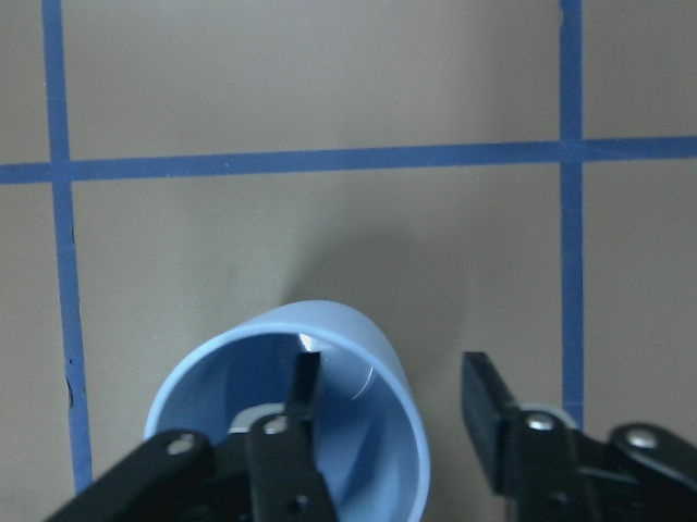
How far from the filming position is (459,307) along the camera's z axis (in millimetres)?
239

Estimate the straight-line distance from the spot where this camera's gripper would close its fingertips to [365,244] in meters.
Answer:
0.092

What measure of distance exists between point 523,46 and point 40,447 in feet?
0.997

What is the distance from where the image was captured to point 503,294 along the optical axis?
9.32 inches

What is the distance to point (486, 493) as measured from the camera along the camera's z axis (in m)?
0.245

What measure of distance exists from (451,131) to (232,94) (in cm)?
10.3

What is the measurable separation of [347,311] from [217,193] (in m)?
0.084

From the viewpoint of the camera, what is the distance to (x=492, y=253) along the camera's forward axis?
0.236 metres

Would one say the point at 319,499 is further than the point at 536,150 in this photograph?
No

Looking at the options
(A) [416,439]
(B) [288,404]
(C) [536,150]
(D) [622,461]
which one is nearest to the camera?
(D) [622,461]

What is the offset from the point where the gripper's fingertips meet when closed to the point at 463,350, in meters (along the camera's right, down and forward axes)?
(0.039, 0.004, 0.081)

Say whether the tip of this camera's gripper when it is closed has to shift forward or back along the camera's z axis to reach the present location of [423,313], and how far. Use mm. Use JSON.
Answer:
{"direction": "forward", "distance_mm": 81}

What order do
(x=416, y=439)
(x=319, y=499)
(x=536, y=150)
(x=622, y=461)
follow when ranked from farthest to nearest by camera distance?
1. (x=536, y=150)
2. (x=416, y=439)
3. (x=622, y=461)
4. (x=319, y=499)

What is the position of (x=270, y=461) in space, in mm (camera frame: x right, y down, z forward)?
(-16, 38, 95)

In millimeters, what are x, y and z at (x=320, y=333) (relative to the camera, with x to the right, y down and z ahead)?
(-11, 22, 153)

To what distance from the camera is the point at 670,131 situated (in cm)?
22.6

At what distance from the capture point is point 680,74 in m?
0.224

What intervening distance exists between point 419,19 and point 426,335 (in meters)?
0.145

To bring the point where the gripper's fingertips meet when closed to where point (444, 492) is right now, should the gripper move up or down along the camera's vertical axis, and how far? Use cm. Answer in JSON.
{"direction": "down", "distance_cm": 7.4}

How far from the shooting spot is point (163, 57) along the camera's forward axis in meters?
0.237

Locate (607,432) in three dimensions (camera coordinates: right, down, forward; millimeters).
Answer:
(118, 81, 239)

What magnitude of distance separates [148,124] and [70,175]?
0.152 feet

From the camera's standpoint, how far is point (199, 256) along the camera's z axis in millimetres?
244

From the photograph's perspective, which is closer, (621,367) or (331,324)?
(331,324)

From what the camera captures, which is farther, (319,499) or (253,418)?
(253,418)

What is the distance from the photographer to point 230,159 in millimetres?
239

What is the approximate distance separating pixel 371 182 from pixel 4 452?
0.231 meters
